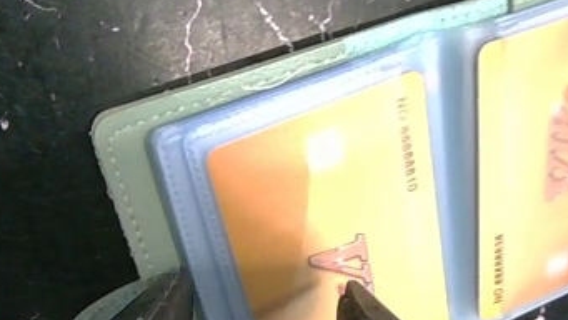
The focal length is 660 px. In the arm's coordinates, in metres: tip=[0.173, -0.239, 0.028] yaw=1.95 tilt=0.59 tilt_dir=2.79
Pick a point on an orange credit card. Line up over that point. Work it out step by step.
Orange credit card: pixel (323, 195)
Going straight down, the gripper lands at: (254, 283)
Error right in the picture ≈ 0.017 m
Error up in the picture ≈ 0.019 m
Picture right, in the arm's axes = (cos(yaw), sin(yaw)) = (cos(1.95), sin(1.95)) = (-0.370, 0.929)
Picture up, in the arm's axes = (-sin(yaw), cos(yaw)) = (-0.929, -0.370)
Move = error right × picture right + error up × picture up = 0.017 × (-0.370, 0.929) + 0.019 × (-0.929, -0.370) = (-0.024, 0.009) m
Goal = tip + move = (0.173, -0.239) + (-0.024, 0.009) = (0.149, -0.230) m
Length of the move = √((-0.024)² + 0.009²) = 0.026 m
Lined up before moving (within 0.02 m)? 0.026 ≥ 0.02, so no
